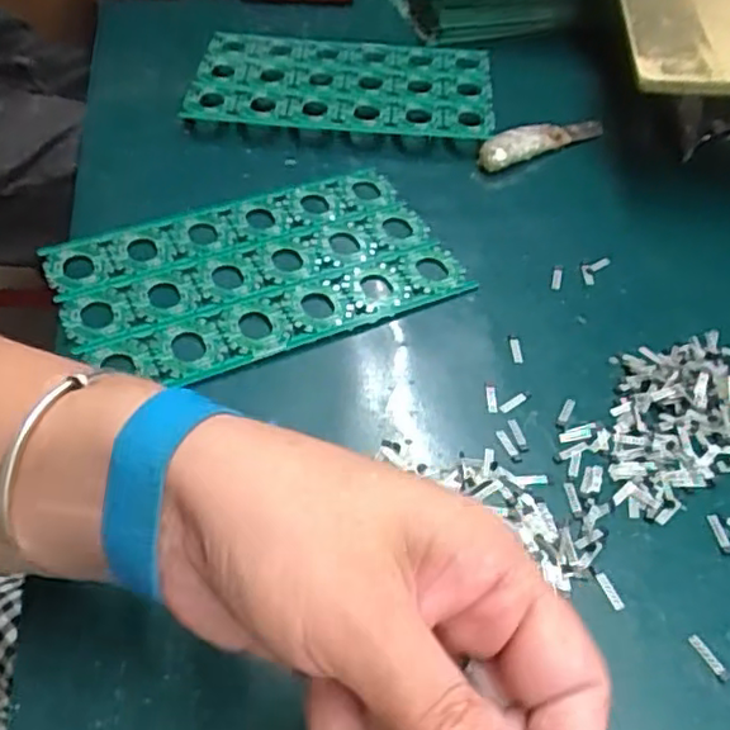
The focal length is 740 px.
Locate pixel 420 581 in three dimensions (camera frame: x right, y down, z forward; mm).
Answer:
(13, 52, 179)

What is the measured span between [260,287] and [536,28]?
42.6 centimetres

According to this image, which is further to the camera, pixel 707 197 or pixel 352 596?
pixel 707 197

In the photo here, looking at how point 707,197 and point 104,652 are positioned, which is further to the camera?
point 707,197

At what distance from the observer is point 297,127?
1.631ft

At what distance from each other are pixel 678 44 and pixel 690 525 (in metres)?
0.310

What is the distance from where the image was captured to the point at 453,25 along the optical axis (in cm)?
64.6

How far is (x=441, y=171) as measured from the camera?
0.490 meters

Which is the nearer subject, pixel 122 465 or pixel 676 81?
pixel 122 465

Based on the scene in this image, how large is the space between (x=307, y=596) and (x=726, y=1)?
0.494 meters

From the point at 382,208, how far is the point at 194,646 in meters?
0.277

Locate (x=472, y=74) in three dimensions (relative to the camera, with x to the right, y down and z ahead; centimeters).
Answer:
(8.1, -21.9, 56.0)

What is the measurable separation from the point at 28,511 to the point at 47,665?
0.080 meters

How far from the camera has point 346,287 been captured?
399mm

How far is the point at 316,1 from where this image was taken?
68.5 centimetres

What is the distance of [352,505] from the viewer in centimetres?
17.6

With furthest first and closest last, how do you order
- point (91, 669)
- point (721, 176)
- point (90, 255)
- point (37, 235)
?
1. point (37, 235)
2. point (721, 176)
3. point (90, 255)
4. point (91, 669)

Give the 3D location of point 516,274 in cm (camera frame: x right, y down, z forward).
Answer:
(8.5, -5.1, 41.7)

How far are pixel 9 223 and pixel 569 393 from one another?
556 millimetres

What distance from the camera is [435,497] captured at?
18.6 cm

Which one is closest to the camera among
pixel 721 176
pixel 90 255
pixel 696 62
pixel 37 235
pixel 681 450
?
pixel 681 450

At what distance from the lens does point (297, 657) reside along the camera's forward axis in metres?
0.168

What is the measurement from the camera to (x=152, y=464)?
0.191 meters
